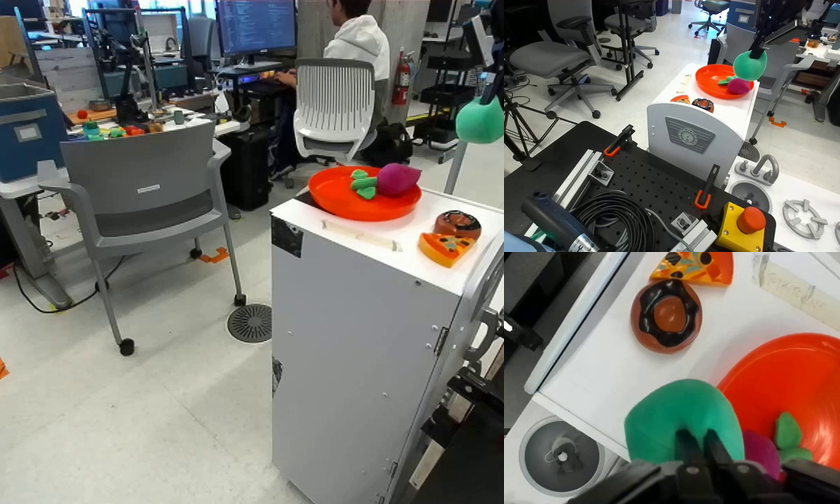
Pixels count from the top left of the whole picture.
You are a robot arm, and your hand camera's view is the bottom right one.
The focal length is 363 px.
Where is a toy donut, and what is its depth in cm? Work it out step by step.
Pixel: (668, 316)
Edge pixels: (666, 279), (666, 353)
Apparent size = 353 - 279 = 74 px
Actual size ≈ 5.8 cm
Depth = focal length × actual size / apparent size = 363 × 5.8 / 74 = 28.5 cm
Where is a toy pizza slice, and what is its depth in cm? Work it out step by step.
Pixel: (698, 264)
Edge pixels: (660, 262), (733, 262)
Apparent size = 733 - 660 = 73 px
Actual size ≈ 6.1 cm
Depth = focal length × actual size / apparent size = 363 × 6.1 / 73 = 30.3 cm
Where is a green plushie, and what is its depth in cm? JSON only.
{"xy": [684, 407], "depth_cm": 17.4}
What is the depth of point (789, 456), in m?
0.328
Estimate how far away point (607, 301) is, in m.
0.309
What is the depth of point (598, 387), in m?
0.317
